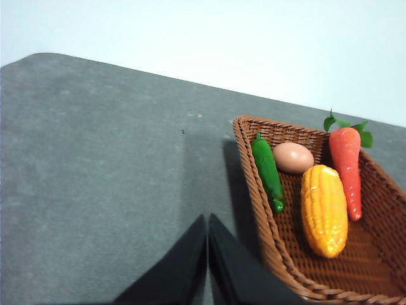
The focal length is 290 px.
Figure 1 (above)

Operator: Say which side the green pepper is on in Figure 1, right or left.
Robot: right
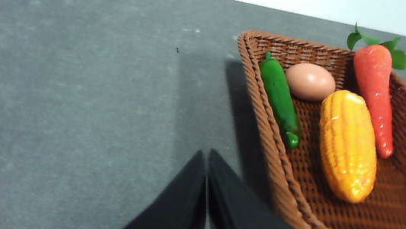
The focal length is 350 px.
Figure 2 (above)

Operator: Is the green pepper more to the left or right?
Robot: right
